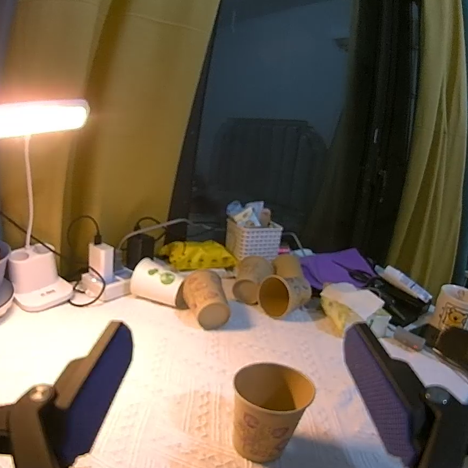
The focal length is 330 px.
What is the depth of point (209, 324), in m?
0.49
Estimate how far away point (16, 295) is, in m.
0.45
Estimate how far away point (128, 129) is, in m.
0.53
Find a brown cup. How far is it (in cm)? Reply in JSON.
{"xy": [272, 395], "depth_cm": 29.9}
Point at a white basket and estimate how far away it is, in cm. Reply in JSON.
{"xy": [245, 242], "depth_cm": 68.2}
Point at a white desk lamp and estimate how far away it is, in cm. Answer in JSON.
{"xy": [39, 288], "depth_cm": 47.8}
